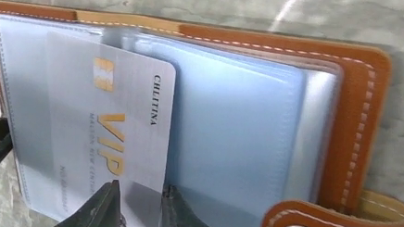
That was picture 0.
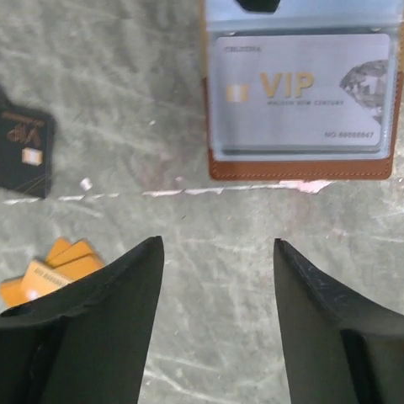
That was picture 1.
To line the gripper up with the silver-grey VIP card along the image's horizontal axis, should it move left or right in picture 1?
Right
